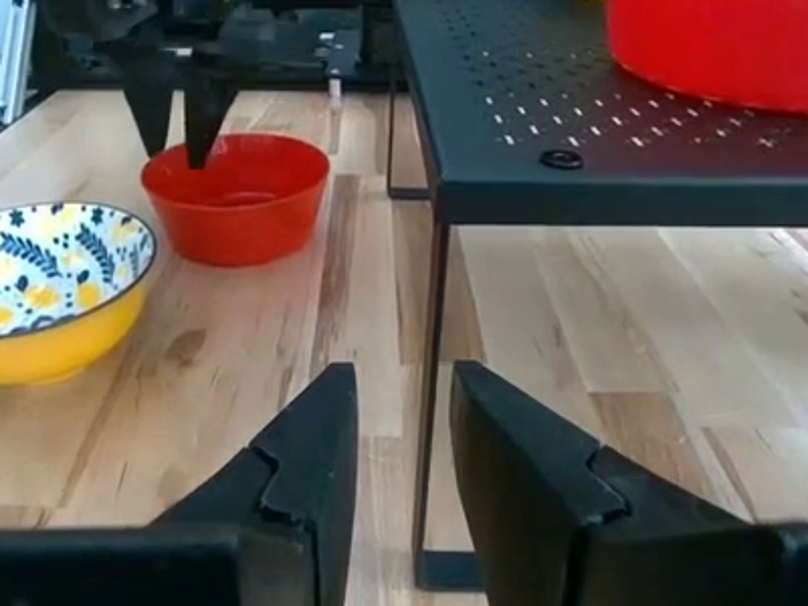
How broad is the red bowl near column 251, row 174? Answer in a sentence.
Answer: The red bowl near column 251, row 174 has a width of 9.8 centimeters.
